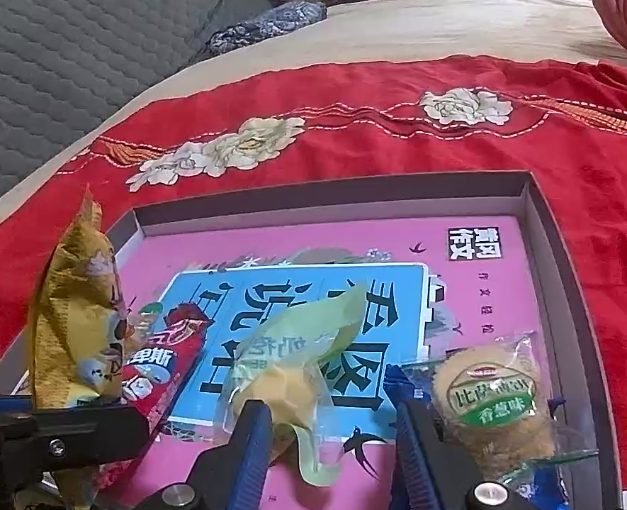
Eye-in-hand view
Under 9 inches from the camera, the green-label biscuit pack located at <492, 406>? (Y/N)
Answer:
Y.
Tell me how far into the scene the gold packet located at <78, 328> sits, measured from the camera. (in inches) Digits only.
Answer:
4.7
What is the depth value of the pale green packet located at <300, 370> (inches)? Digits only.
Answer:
6.3
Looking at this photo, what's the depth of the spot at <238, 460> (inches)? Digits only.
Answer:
3.4
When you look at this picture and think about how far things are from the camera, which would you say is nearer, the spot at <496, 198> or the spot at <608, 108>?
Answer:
spot at <496, 198>
